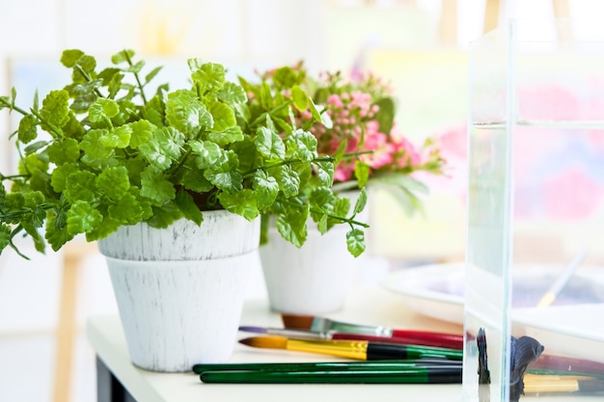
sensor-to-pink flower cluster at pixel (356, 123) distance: 101.3 cm
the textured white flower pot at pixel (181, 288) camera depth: 83.5 cm
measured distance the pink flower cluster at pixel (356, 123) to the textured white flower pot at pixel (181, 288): 26.1 cm
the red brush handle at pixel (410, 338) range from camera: 91.5 cm
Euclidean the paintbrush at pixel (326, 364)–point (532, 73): 26.3 cm
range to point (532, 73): 72.8 cm
